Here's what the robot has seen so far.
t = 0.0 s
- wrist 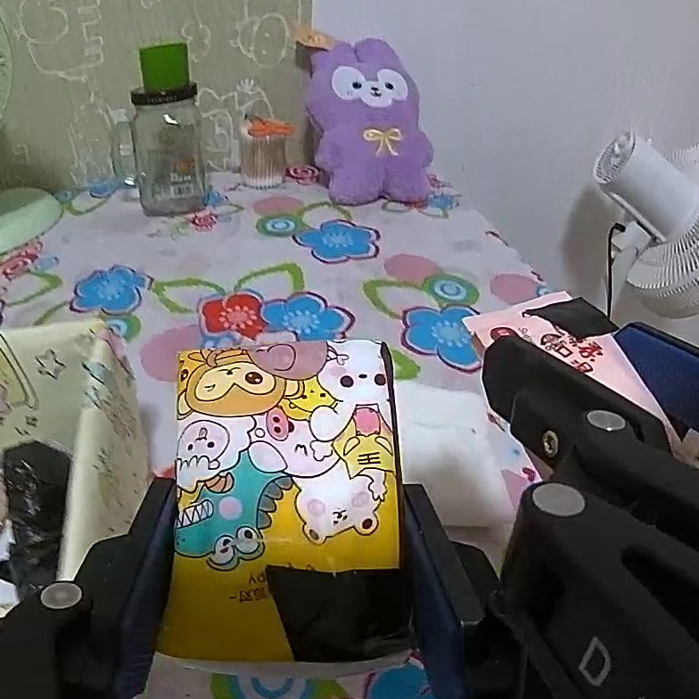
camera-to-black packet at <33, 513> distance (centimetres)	23
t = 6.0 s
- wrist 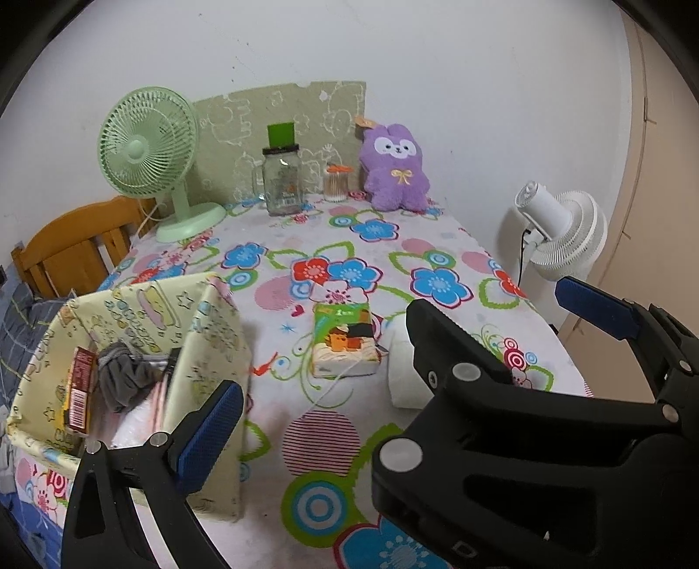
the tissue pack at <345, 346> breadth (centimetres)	5
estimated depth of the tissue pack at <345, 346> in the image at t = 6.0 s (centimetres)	22
